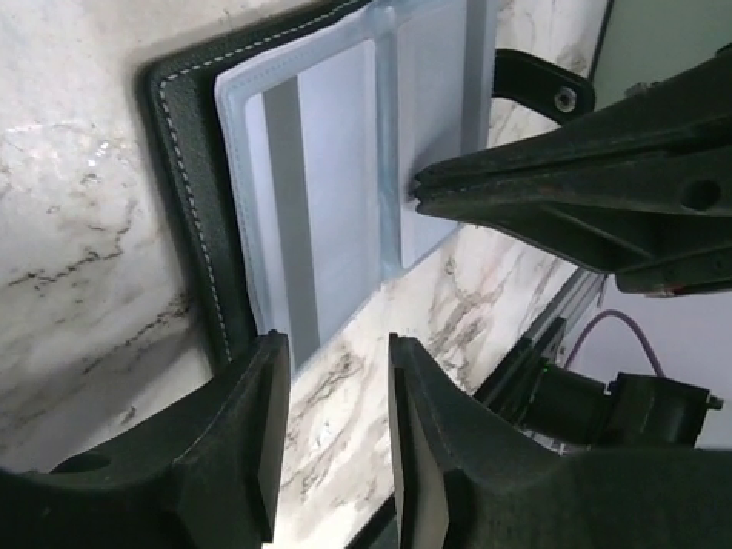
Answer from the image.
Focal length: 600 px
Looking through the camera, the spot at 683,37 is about 37.8 cm away.
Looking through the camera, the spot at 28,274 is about 10.8 cm away.
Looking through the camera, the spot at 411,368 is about 11.9 cm away.
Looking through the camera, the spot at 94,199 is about 11.5 cm away.
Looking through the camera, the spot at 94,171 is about 11.3 cm away.
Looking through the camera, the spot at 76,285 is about 11.7 cm away.
